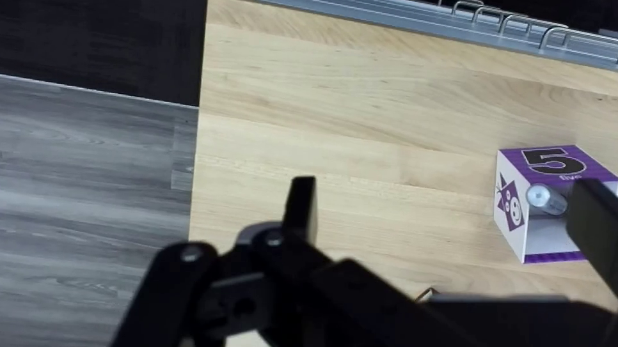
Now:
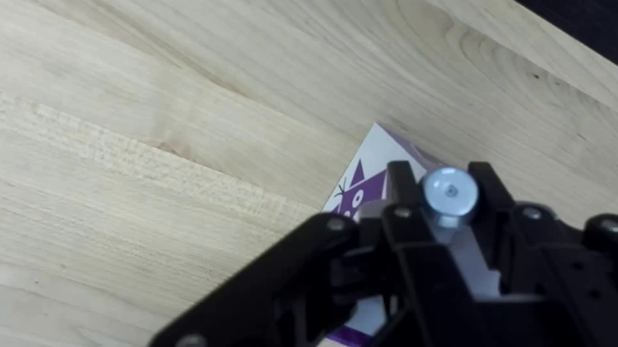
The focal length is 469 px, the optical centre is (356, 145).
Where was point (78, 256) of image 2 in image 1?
[376, 240]
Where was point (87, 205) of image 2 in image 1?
[377, 216]
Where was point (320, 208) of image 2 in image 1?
[490, 197]
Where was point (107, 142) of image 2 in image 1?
[381, 186]
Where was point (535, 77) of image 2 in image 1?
[600, 99]
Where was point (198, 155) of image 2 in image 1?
[422, 183]
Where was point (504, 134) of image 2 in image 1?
[587, 134]
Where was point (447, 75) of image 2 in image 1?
[545, 113]
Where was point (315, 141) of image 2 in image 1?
[479, 163]
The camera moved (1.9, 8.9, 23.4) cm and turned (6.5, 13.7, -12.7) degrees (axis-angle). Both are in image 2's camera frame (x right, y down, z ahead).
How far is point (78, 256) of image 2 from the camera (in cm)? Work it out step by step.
Same point in image 1: (376, 240)
Lens distortion: small
Corrected for the turn = (376, 240) rotated by (-6.5, -13.7, 12.7) degrees = (233, 289)
Disparity in x = 233 - 78 = 155 px
Pixels from centre = 233 - 356 = -123 px
Depth = (focal length × move right - pixels from centre × move ahead) / disparity = (469 × 1.9 - (-123) × 23.4) / 155 = (891.1 - (-2878.2)) / 155 = 3769.3 / 155 = 24.3 cm
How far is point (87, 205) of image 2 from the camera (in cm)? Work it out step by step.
Same point in image 1: (377, 216)
Lens distortion: small
Corrected for the turn = (377, 216) rotated by (-6.5, -13.7, 12.7) degrees = (240, 264)
Disparity in x = 240 - 87 = 153 px
Pixels from centre = 240 - 356 = -116 px
Depth = (focal length × move right - pixels from centre × move ahead) / disparity = (469 × 1.9 - (-116) × 23.4) / 153 = (891.1 - (-2714.4)) / 153 = 3605.5 / 153 = 23.6 cm
